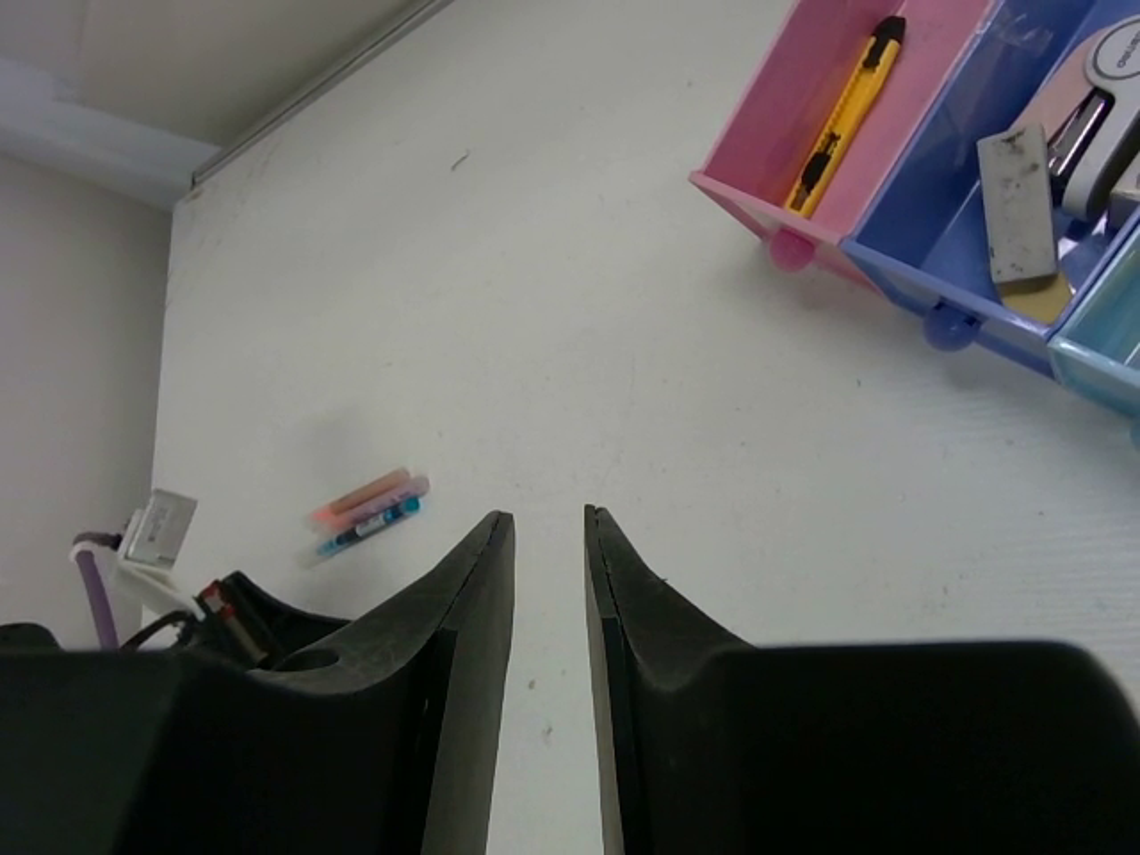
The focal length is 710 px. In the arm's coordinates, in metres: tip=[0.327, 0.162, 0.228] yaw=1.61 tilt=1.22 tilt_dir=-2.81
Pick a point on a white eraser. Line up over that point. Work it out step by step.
White eraser: at (1016, 155)
Going straight down, the gripper lands at: (851, 562)
Gap right in the picture ≈ 0.085 m
Gap up in the picture ≈ 0.138 m
Picture right, in the arm's axes = (cos(yaw), sin(yaw)) = (cos(1.61), sin(1.61)) = (-0.039, 0.999)
Picture up, in the arm's axes = (-sin(yaw), cos(yaw)) = (-0.999, -0.039)
Move = gap right × picture right + gap up × picture up = 0.085 × (-0.039, 0.999) + 0.138 × (-0.999, -0.039) = (-0.141, 0.080) m
New position = tip + move = (0.327, 0.162) + (-0.141, 0.080) = (0.186, 0.242) m
Distance to move = √((-0.141)² + 0.080²) = 0.162 m
Lined up before the move (within 0.02 m)? 0.162 ≥ 0.02, so no
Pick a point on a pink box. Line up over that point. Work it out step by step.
Pink box: at (766, 143)
Going straight down, the gripper lands at: (851, 562)
Gap right in the picture ≈ -0.002 m
Gap up in the picture ≈ 0.177 m
Picture right, in the arm's axes = (cos(yaw), sin(yaw)) = (cos(1.61), sin(1.61)) = (-0.039, 0.999)
Picture up, in the arm's axes = (-sin(yaw), cos(yaw)) = (-0.999, -0.039)
Move = gap right × picture right + gap up × picture up = -0.002 × (-0.039, 0.999) + 0.177 × (-0.999, -0.039) = (-0.177, -0.009) m
New position = tip + move = (0.327, 0.162) + (-0.177, -0.009) = (0.150, 0.153) m
Distance to move = √((-0.177)² + (-0.009)²) = 0.177 m
Lined up before the move (within 0.02 m)? 0.177 ≥ 0.02, so no
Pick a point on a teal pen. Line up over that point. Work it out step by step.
Teal pen: at (410, 506)
Going straight down, the gripper lands at: (851, 562)
Gap right in the picture ≈ -0.283 m
Gap up in the picture ≈ 0.048 m
Picture right, in the arm's axes = (cos(yaw), sin(yaw)) = (cos(1.61), sin(1.61)) = (-0.039, 0.999)
Picture up, in the arm's axes = (-sin(yaw), cos(yaw)) = (-0.999, -0.039)
Move = gap right × picture right + gap up × picture up = -0.283 × (-0.039, 0.999) + 0.048 × (-0.999, -0.039) = (-0.037, -0.285) m
New position = tip + move = (0.327, 0.162) + (-0.037, -0.285) = (0.290, -0.123) m
Distance to move = √((-0.037)² + (-0.285)²) = 0.287 m
Lined up before the move (within 0.02 m)? 0.287 ≥ 0.02, so no
